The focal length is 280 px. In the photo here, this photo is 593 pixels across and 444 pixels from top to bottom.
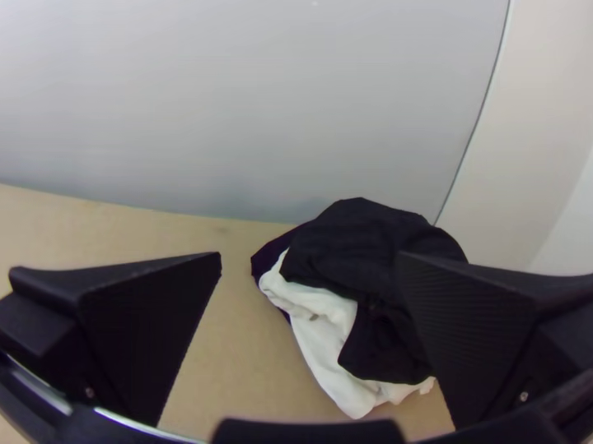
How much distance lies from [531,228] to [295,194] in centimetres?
114.5

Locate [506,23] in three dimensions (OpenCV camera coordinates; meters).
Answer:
(0.546, -0.499, 0.440)

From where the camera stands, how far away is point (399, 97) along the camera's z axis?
0.539m

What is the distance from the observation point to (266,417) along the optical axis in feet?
0.897

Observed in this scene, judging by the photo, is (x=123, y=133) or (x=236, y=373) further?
(x=123, y=133)

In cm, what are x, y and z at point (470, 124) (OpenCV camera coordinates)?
(45.8, -24.6, 60.8)

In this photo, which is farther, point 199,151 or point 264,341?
point 199,151

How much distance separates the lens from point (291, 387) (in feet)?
1.027

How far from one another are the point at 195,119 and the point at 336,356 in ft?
1.537

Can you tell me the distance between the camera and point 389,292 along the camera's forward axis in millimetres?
258

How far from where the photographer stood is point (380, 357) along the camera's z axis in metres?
0.250

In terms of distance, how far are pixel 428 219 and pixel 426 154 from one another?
223 millimetres

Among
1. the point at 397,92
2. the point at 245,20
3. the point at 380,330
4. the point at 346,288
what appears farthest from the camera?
the point at 397,92

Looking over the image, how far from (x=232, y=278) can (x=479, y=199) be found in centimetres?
77.4

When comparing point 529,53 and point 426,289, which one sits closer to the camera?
point 426,289

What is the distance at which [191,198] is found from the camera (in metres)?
0.590

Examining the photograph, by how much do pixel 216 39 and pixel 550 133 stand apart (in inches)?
43.50

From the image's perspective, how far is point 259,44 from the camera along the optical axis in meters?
0.433

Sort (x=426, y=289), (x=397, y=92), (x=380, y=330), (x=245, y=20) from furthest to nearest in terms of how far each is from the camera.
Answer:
(x=397, y=92) → (x=245, y=20) → (x=380, y=330) → (x=426, y=289)

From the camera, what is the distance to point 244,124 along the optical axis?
0.521 m

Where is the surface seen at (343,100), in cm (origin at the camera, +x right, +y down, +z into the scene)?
(9.5, -24.3, 52.6)

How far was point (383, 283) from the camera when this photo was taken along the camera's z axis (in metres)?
0.269

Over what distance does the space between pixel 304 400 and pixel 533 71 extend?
976 millimetres
